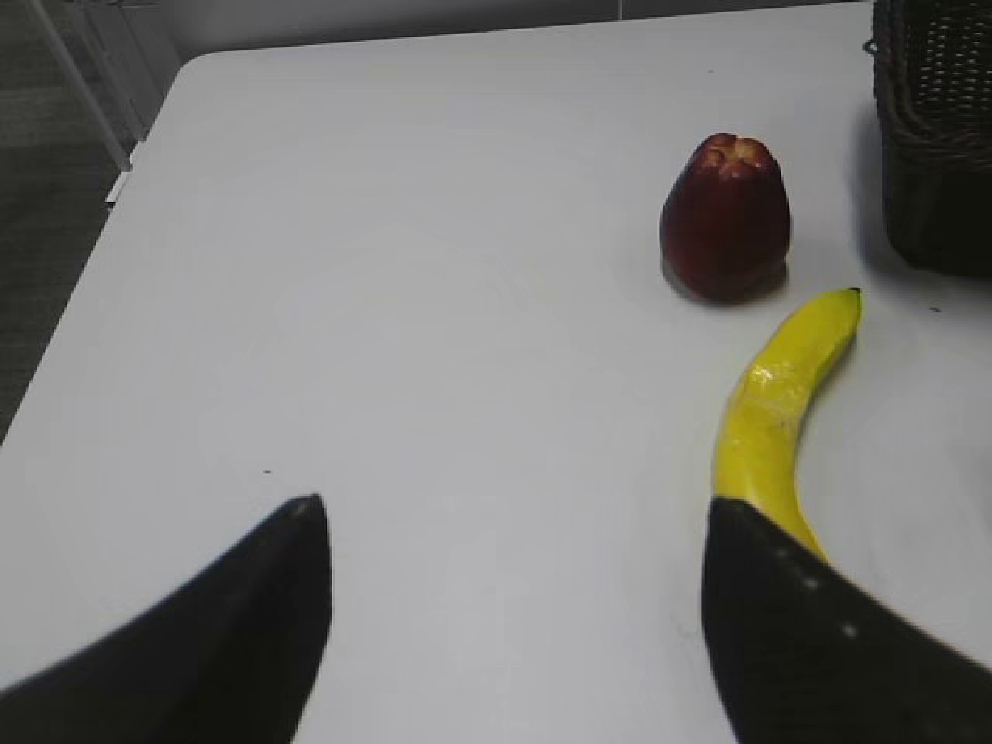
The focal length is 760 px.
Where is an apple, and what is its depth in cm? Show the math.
Position in the image: (726, 216)
Opposite edges: (725, 134), (725, 304)
Size in pixels = 304 − 134 = 170 px
Physical size ≈ 9.3 cm
Distance from the camera = focal length × physical size / size in pixels = 760 × 9.3 / 170 = 41.6 cm
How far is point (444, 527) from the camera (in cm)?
35.7
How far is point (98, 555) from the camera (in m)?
0.362
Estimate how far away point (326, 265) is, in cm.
48.0
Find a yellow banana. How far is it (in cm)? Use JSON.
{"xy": [775, 413], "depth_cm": 35.0}
